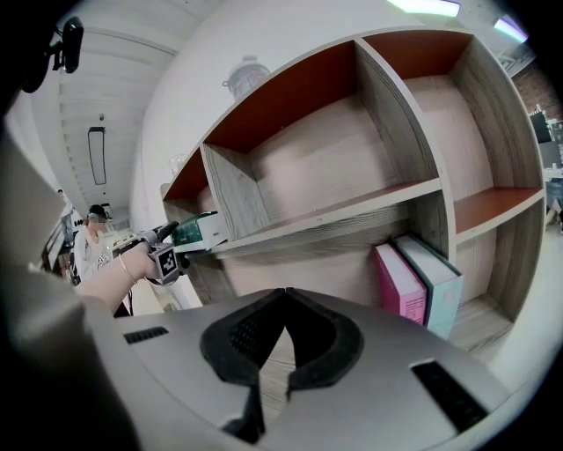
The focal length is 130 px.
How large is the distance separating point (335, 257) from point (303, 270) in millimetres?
90

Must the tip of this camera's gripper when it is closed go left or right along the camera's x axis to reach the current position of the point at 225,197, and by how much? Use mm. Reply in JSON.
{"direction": "left", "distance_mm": 101}

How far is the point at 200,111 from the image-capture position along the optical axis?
0.381 m

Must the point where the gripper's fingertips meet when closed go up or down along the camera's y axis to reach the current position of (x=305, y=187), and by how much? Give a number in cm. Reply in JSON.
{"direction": "up", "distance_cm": 13.0}

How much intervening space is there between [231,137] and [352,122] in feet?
0.794

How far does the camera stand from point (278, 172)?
0.296 metres

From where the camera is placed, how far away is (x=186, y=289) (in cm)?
81.4

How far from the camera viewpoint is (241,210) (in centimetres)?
25.8

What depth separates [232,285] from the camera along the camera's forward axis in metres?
0.471

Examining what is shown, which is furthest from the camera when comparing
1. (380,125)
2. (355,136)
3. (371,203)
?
(355,136)

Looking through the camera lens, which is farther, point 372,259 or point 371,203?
point 372,259

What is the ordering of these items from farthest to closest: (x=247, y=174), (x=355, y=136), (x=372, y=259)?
1. (x=247, y=174)
2. (x=372, y=259)
3. (x=355, y=136)

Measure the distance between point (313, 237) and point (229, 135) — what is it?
0.273 m

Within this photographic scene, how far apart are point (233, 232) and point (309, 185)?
0.178 m

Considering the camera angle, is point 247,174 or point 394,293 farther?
point 247,174

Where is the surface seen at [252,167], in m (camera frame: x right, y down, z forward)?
(-0.084, -0.143, 0.323)

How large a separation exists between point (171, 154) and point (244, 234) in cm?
70.3

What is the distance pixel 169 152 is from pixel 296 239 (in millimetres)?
826

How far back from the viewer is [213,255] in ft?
1.535

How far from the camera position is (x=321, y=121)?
22.9 cm

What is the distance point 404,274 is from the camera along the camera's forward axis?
0.400 ft

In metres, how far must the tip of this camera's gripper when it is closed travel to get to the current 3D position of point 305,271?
0.229

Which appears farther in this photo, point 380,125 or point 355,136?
point 355,136

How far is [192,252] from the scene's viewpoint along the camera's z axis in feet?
0.908

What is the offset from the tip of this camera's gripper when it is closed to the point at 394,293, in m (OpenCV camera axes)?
(0.139, 0.032, 0.015)

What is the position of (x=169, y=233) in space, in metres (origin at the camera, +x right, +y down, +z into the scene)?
(-0.284, 0.026, 0.267)

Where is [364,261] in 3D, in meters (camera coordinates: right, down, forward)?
(0.170, 0.080, 0.251)
